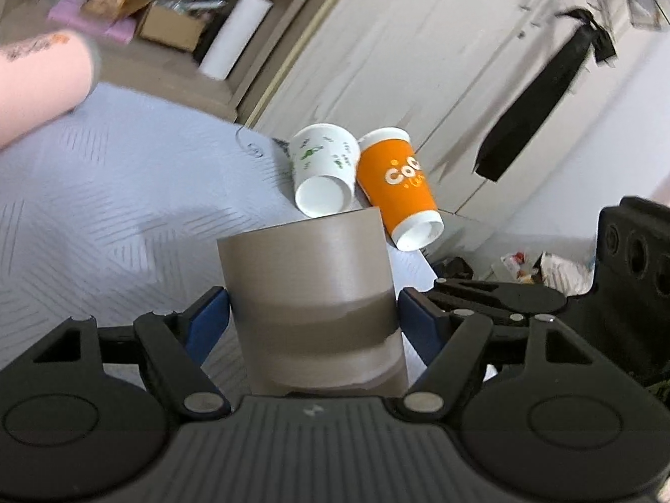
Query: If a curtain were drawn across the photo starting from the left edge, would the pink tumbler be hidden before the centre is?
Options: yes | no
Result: yes
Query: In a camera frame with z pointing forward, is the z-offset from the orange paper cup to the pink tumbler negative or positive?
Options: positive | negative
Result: negative
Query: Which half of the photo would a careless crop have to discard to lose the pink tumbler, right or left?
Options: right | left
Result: left
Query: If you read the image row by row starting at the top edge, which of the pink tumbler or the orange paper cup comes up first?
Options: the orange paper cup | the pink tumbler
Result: the pink tumbler
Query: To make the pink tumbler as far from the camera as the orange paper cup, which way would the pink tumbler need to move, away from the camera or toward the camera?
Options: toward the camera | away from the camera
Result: away from the camera
